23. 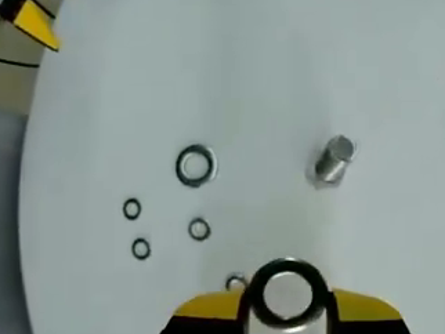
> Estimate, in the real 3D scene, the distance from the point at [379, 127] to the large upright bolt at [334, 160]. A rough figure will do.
0.09 m.
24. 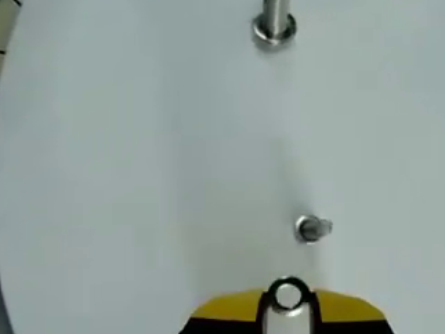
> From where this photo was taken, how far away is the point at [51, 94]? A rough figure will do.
0.26 m.
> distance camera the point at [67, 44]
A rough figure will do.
0.27 m.
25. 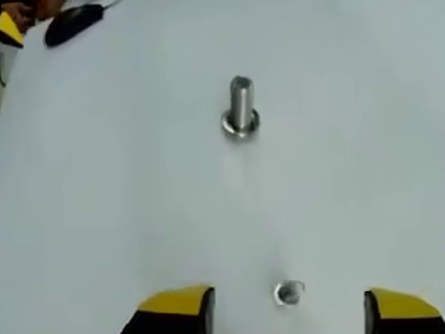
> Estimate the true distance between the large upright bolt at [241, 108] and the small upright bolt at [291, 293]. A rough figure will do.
0.16 m.
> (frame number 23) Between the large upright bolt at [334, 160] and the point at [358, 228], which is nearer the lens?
The large upright bolt at [334, 160].
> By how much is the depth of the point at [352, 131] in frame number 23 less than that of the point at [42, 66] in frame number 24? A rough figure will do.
0.04 m.
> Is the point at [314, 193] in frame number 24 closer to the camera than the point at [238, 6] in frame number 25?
Yes.
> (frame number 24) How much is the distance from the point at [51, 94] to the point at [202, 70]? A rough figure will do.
0.16 m.
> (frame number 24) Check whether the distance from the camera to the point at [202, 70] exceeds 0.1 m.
Yes.
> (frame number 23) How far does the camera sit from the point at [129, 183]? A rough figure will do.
0.25 m.
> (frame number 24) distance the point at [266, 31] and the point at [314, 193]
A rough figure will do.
0.13 m.
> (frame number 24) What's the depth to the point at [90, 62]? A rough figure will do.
0.26 m.
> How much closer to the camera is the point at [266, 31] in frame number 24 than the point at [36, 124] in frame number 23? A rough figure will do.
0.07 m.
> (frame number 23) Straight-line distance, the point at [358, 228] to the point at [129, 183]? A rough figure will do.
0.20 m.
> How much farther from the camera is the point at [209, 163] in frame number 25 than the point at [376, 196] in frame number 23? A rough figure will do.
0.06 m.
